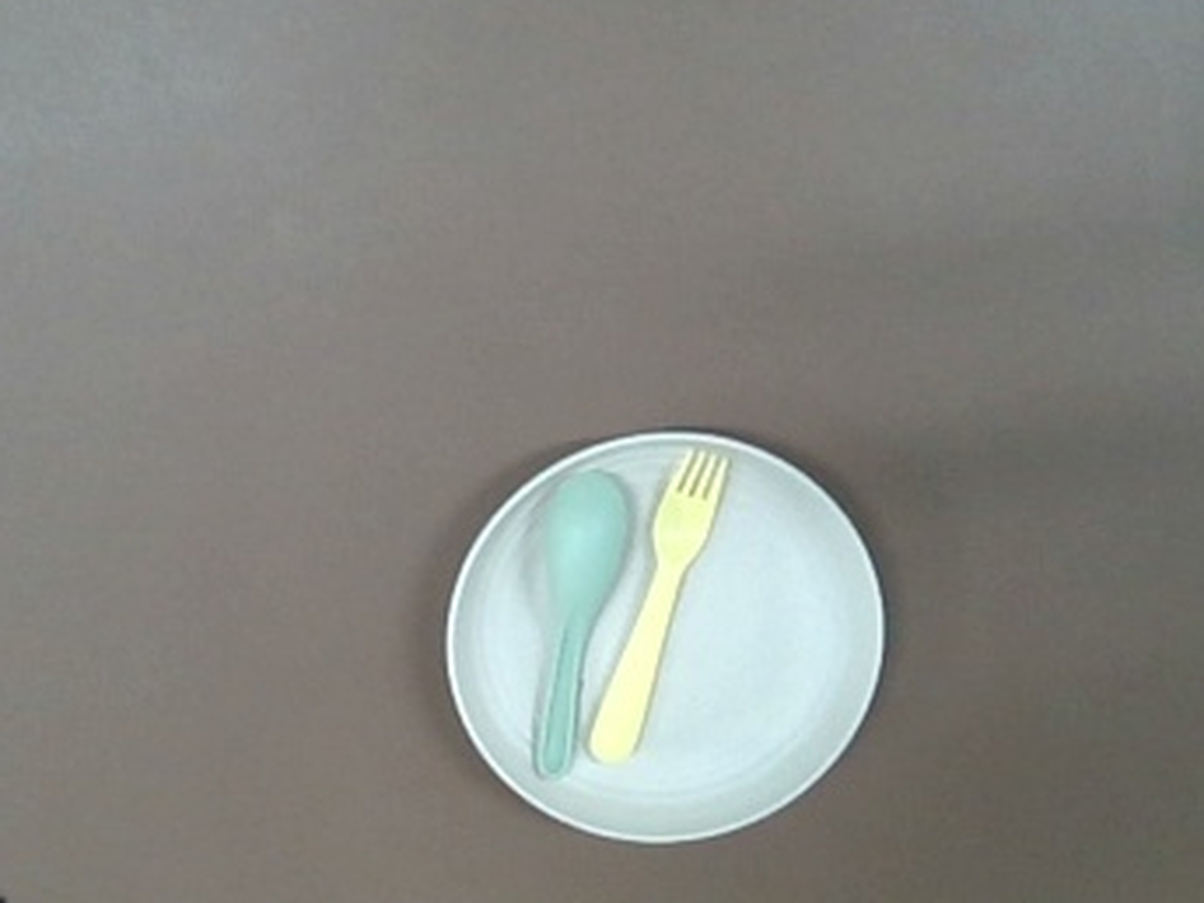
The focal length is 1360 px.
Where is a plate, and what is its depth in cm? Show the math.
Pixel: (764, 687)
Edges: (513, 790), (818, 485)
Size in the image = sqrt((818 - 513)^2 + (790 - 485)^2) = 431 px
Physical size: about 20.1 cm
Distance from the camera = focal length * physical size / size in the image = 1360 * 20.1 / 431 = 63.4 cm
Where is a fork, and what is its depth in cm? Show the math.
Pixel: (694, 491)
Edges: (602, 762), (706, 450)
Size in the image = sqrt((706 - 602)^2 + (762 - 450)^2) = 329 px
Physical size: about 15.8 cm
Distance from the camera = focal length * physical size / size in the image = 1360 * 15.8 / 329 = 65.3 cm
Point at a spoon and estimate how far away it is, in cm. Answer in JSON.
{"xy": [586, 519], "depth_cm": 61.0}
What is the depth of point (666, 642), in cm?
64.0
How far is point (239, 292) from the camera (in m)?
0.605
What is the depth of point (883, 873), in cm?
67.4
